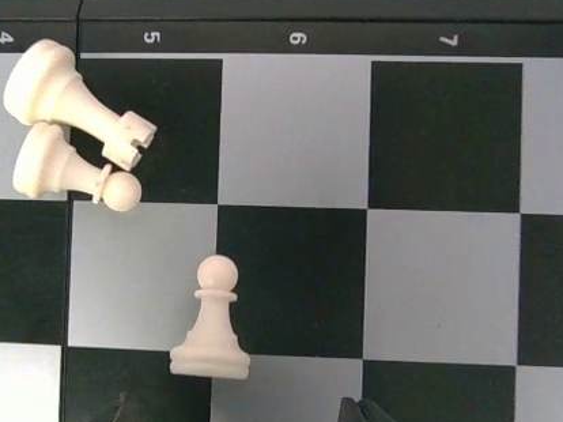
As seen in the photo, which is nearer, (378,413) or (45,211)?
(378,413)

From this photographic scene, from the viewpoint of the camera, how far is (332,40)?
11.7cm

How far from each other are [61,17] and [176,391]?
8.6 cm

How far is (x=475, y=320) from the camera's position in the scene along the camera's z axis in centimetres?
11.3

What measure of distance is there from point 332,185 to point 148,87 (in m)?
0.045

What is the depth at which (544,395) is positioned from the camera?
0.113m

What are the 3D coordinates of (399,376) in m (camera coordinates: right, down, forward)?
(0.024, 0.034, 0.112)

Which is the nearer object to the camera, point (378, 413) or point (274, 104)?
point (378, 413)

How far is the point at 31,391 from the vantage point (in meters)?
0.107

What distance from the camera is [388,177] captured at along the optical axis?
0.378 feet

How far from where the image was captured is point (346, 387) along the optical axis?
0.364 feet

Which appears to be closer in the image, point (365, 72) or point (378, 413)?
point (378, 413)

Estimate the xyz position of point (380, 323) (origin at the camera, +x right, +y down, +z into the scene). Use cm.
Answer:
(2.0, 2.3, 11.2)

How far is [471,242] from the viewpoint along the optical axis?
0.377ft

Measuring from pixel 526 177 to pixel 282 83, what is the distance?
55 millimetres

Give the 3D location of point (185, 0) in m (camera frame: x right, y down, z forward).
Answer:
(-0.021, -0.046, 0.118)

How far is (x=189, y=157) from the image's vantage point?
11.4cm

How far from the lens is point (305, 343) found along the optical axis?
0.111m

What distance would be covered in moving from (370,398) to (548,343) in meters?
0.038

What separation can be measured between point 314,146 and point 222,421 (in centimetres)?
6.1
